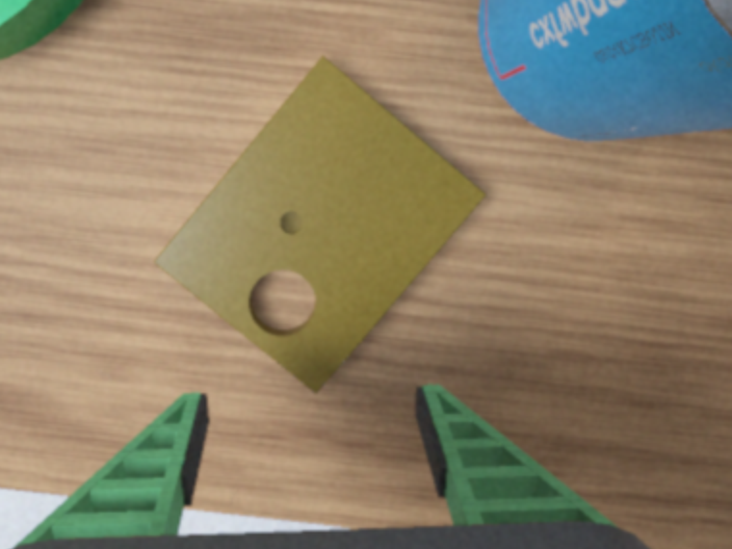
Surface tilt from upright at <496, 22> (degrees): 0°
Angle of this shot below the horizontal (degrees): 79°
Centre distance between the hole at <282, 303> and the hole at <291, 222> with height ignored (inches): 1 inch
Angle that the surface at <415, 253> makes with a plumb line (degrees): 90°
